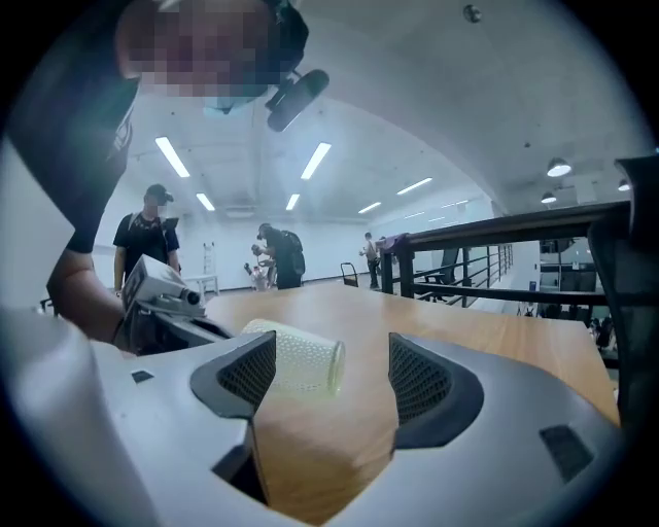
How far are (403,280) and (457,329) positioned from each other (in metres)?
0.468

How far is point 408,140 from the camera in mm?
2493

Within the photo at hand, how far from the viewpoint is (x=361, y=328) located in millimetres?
384

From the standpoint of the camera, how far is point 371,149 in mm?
2858

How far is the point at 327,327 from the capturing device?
0.408 meters

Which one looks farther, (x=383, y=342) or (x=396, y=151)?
(x=396, y=151)

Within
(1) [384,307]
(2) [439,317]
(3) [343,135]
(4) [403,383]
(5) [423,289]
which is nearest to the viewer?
(4) [403,383]

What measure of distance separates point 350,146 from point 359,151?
261 mm

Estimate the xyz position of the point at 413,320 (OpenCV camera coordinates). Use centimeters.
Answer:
(23.0, 16.5, 38.5)

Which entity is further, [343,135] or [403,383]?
[343,135]

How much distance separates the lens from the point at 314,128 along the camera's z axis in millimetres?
2262

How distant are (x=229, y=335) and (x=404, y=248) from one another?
734mm

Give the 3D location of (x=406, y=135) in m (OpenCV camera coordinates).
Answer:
(1.484, -2.457, 2.368)

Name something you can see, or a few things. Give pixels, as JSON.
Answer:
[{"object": "black railing", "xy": [495, 238]}, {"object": "cup", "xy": [292, 360]}]

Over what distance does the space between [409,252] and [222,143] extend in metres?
3.691

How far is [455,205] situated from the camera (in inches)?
121.33

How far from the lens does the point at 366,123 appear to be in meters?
2.164

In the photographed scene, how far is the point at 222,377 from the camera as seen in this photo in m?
0.042
